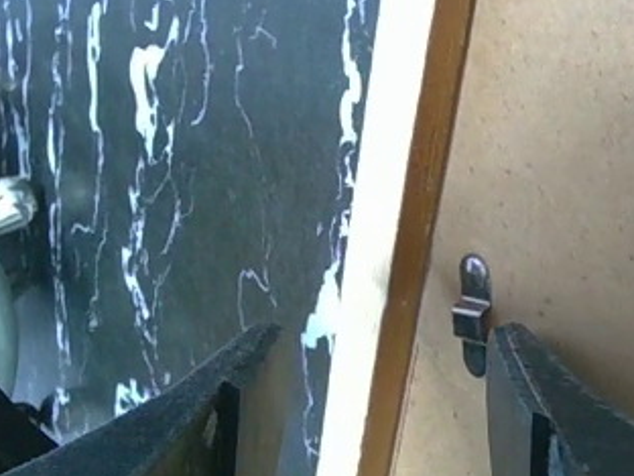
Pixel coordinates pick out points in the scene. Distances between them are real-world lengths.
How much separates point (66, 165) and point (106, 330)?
77 millimetres

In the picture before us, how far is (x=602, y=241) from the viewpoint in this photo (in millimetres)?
134

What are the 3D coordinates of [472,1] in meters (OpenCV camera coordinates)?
(0.028, -0.042, 0.153)

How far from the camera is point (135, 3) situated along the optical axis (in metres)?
0.308

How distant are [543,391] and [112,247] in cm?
28.8

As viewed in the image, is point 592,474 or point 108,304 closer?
point 592,474

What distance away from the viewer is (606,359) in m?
0.137

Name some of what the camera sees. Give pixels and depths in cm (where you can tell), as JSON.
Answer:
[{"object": "rail", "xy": [429, 47], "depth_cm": 15.7}, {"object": "small metal clip", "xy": [472, 310]}]

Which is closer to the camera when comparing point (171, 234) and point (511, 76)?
point (511, 76)

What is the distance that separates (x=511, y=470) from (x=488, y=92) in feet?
0.231

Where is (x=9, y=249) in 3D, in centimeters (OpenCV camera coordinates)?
(-15.9, 0.6, 48.4)

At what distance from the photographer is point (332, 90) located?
0.208 metres

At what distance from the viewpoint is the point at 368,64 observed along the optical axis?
193 millimetres

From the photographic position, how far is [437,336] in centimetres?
17.6

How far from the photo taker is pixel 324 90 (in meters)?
0.211

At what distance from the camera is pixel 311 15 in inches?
8.30
